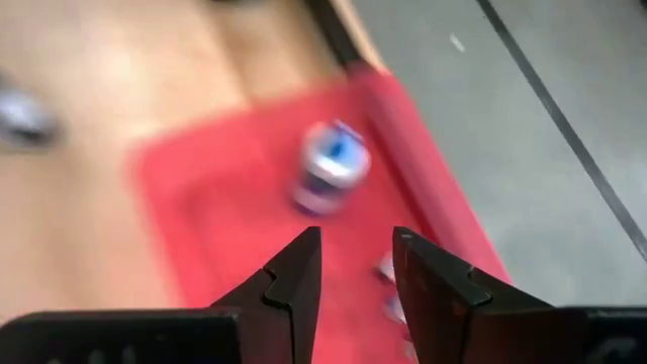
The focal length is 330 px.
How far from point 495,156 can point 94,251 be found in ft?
4.494

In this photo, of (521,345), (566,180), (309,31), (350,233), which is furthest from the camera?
(566,180)

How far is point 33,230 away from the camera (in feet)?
0.729

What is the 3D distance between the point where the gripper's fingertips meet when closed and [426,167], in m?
0.154

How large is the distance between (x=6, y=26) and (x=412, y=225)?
36.2 cm

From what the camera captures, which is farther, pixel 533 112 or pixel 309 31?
pixel 533 112

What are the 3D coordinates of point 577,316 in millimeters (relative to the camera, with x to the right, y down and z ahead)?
(28, 15, 37)

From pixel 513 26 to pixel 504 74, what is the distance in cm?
28.6

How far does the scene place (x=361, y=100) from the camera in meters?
0.269

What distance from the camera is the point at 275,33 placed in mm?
303

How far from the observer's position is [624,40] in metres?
1.644

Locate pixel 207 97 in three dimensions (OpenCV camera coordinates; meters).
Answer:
(-0.102, -0.071, 0.273)

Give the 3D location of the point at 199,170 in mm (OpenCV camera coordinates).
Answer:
(-101, -10, 255)

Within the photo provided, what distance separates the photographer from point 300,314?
2.69 inches

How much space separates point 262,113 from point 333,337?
18.3 centimetres

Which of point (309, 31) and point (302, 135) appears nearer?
point (302, 135)

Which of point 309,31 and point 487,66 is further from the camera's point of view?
point 487,66

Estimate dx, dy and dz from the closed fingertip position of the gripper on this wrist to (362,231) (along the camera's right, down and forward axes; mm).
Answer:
(17, 21, 157)

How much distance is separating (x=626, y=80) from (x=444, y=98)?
1002 millimetres

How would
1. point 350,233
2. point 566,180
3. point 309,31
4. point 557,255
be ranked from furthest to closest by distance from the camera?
point 566,180 > point 557,255 > point 309,31 > point 350,233

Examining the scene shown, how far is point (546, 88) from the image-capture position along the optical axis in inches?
57.35

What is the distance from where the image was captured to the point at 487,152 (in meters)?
1.301

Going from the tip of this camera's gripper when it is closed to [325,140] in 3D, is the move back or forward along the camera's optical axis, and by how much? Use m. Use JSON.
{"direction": "forward", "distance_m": 0.064}

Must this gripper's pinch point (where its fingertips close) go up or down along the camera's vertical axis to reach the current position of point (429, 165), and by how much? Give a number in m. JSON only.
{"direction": "up", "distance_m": 0.031}

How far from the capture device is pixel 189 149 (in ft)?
0.841

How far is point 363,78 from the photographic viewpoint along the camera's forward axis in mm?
234

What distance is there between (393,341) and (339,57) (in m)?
0.246
